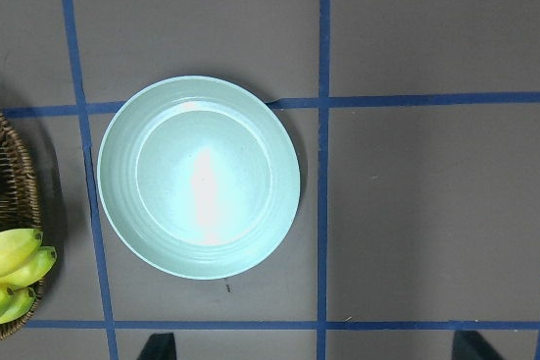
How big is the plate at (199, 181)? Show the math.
True size ~ 19.5 cm
Edge pixels: (198, 77), (198, 279)
Size in pixels = 279 - 77 = 202 px
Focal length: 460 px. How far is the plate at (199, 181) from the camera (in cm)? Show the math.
Distance = focal length * true size / size in pixels = 460 * 19.5 / 202 = 44.4 cm
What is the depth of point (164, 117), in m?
0.439
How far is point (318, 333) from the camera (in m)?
0.508
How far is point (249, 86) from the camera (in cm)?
43.7
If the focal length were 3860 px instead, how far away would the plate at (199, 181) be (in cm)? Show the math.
Distance = focal length * true size / size in pixels = 3860 * 19.5 / 202 = 372.6 cm
